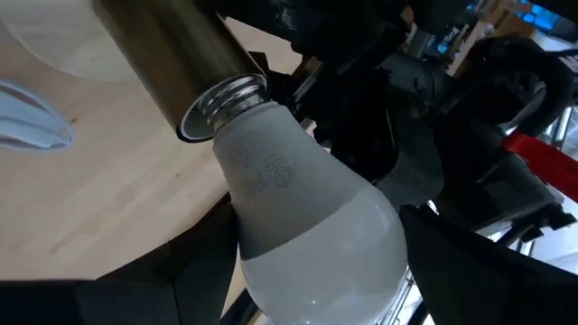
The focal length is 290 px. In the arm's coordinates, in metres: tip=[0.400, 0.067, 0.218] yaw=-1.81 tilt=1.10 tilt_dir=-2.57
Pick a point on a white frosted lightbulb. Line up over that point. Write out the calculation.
White frosted lightbulb: pixel (298, 208)
Where the gripper would land: (6, 9)
Gap right in the picture ≈ -0.011 m, after correcting for the viewing angle (in raw pixels, the point is right of the landing spot)
Gap up in the picture ≈ 0.022 m, after correcting for the viewing angle (in raw pixels, the point is below the landing spot)
Picture right, in the arm's axes = (cos(yaw), sin(yaw)) = (cos(-1.81), sin(-1.81)) = (-0.237, -0.972)
Picture up, in the arm's axes = (-sin(yaw), cos(yaw)) = (0.972, -0.237)
Move = gap right × picture right + gap up × picture up = -0.011 × (-0.237, -0.972) + 0.022 × (0.972, -0.237) = (0.024, 0.005) m
Goal = tip + move = (0.400, 0.067) + (0.024, 0.005) = (0.424, 0.072) m
Distance to move = √(0.024² + 0.005²) = 0.025 m
Already lined up (within 0.02 m)? 0.025 ≥ 0.02, so no
